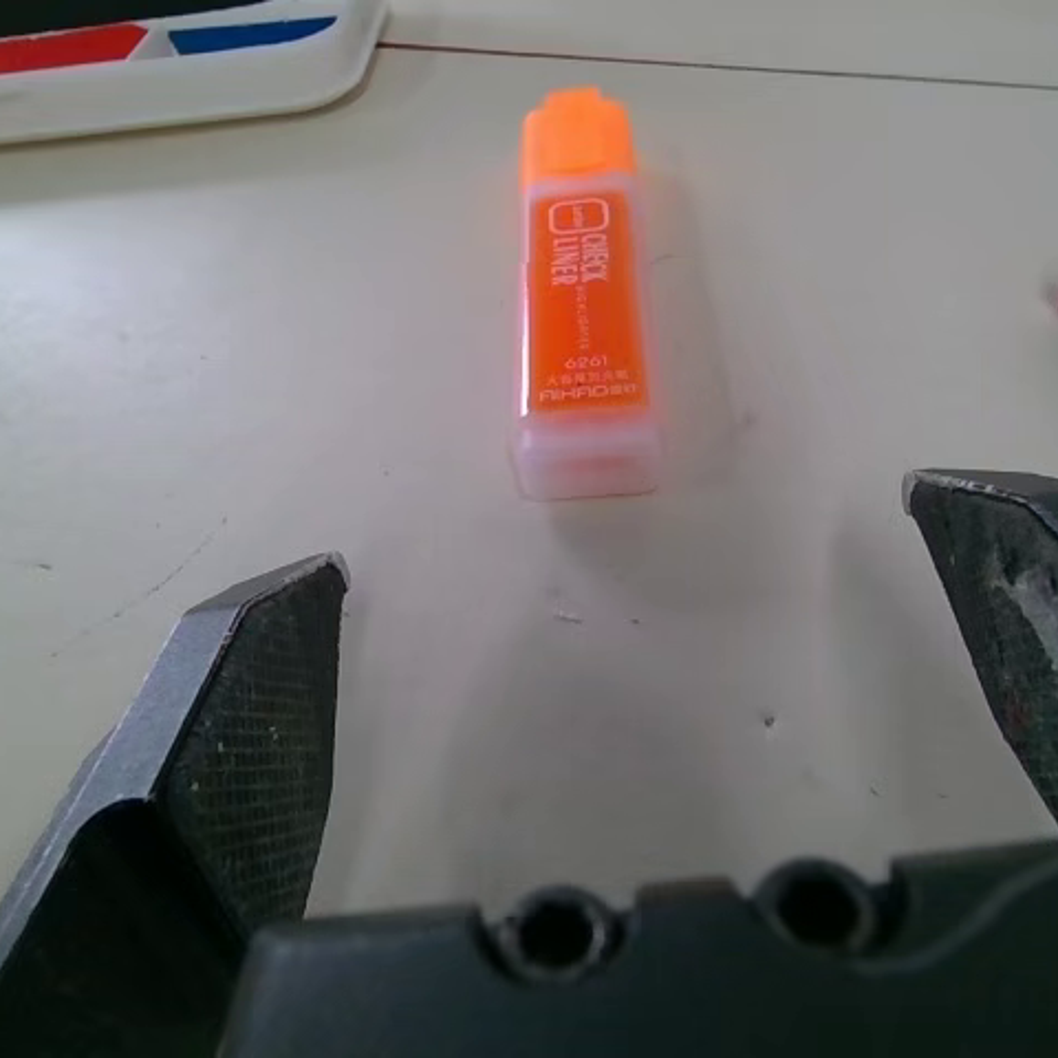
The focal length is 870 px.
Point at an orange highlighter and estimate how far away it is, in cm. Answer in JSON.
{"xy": [587, 439], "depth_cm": 13.1}
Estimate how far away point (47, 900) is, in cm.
5.5
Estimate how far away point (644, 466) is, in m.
0.134
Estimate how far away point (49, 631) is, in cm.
13.2
